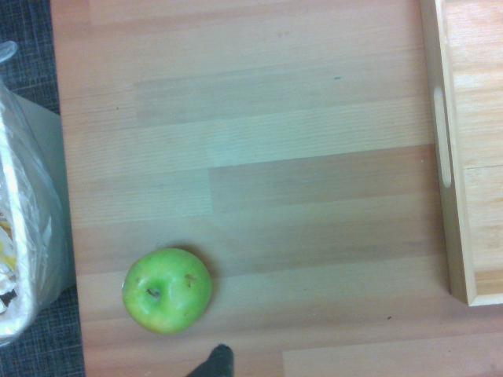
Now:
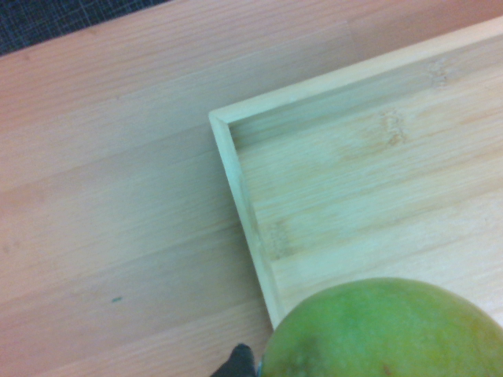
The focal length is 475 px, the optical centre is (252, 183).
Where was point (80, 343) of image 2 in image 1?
[310, 99]
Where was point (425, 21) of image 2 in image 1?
out of view
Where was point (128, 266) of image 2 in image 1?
[348, 60]
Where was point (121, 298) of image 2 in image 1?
[340, 78]
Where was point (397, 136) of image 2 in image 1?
out of view
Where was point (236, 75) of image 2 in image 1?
out of view
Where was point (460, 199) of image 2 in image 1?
out of view
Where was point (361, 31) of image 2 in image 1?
out of view
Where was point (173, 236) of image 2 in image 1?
[379, 48]
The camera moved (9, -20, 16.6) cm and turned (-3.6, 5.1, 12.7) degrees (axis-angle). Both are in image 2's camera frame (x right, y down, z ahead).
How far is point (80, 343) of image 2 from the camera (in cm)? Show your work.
Same point in image 1: (310, 99)
Lens distortion: small
With the camera's turn undone = (310, 99) rotated by (3.6, -5.1, -12.7) degrees = (245, 62)
Disparity in y = 62 − 343 = -281 px
Pixels from centre = 62 − 183 = -121 px
Depth = (focal length × move down − pixels from centre × move ahead) / disparity = (475 × (-20) − (-121) × 16.6) / (-281) = (-9500 − (-2008.6)) / (-281) = -7491.4 / (-281) = 26.7 cm
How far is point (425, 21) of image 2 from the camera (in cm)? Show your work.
Same point in image 1: out of view, so can't triangulate
Estimated depth ≈ 28.1 cm
